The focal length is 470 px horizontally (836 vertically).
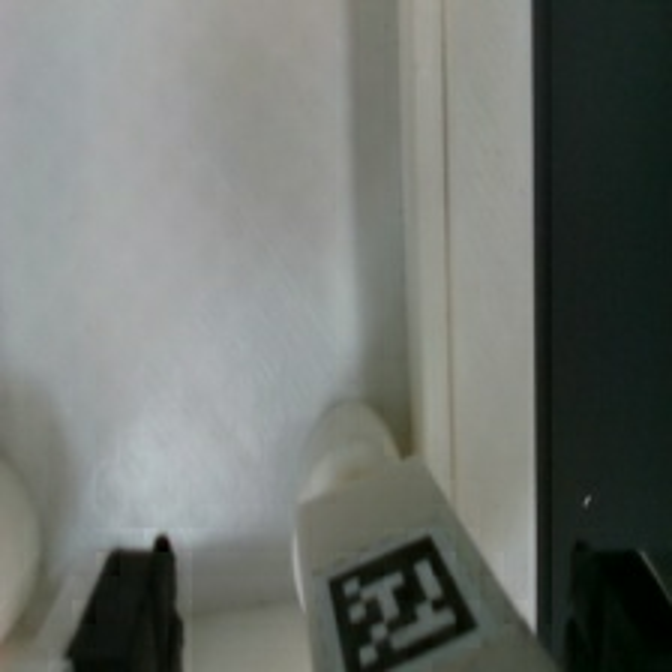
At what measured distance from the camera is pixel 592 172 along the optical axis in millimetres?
143

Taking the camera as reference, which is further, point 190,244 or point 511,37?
point 190,244

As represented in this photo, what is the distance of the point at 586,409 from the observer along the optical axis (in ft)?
0.492

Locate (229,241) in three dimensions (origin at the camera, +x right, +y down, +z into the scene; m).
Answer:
(-0.033, -0.015, 0.140)

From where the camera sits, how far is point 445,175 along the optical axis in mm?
116

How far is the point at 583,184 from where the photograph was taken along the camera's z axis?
14.3 cm

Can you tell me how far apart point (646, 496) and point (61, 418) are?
0.604 ft

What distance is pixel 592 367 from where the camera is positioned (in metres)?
0.149

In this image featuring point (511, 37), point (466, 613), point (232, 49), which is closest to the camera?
point (466, 613)

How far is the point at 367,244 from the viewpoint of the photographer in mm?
141

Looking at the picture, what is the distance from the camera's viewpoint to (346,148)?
138 millimetres

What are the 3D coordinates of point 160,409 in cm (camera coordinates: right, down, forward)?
(-5.5, 1.3, 14.4)

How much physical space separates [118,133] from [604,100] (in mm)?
142

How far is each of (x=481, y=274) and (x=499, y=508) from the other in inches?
1.36

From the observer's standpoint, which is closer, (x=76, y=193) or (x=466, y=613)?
(x=466, y=613)

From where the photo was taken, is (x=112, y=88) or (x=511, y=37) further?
(x=112, y=88)

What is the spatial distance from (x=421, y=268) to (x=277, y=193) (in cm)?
4.7

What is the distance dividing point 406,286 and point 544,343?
0.045 metres

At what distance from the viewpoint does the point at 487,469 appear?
0.399 ft

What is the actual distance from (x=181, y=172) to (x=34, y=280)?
0.155 ft

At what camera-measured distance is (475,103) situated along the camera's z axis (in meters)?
0.113

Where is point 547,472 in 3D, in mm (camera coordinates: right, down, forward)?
(66, 25, 151)

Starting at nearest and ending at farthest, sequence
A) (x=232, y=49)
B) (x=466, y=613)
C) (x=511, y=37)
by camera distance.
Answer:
(x=466, y=613)
(x=511, y=37)
(x=232, y=49)
